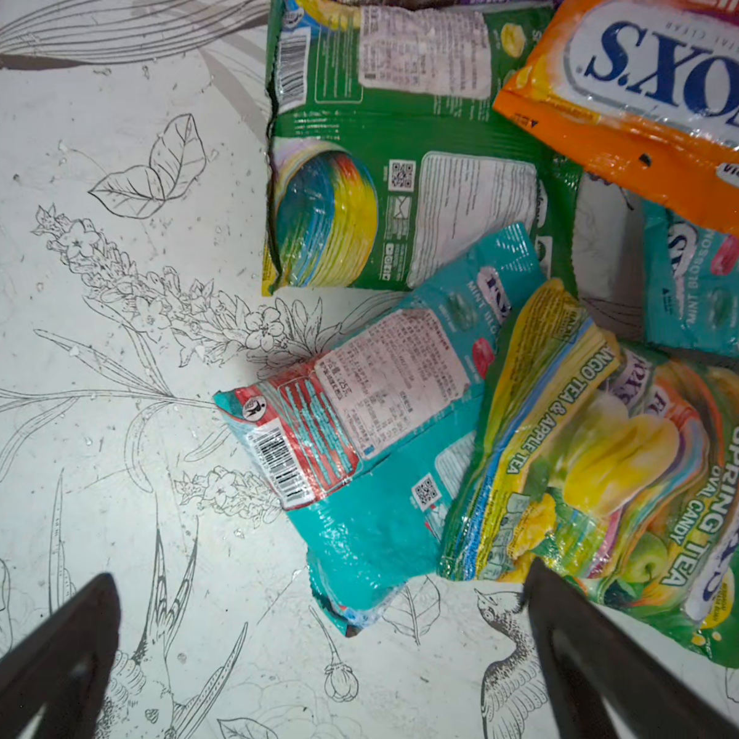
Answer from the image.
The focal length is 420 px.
Query: Gust hitting the green packet at <642, 475> on its centre-facing side: would it move right or left in the photo?
Result: right
Query: If you subtract the horizontal image position of the teal packet at <355, 429> from that of the green packet at <642, 475>, measured from the left edge, is the result positive?
Result: yes
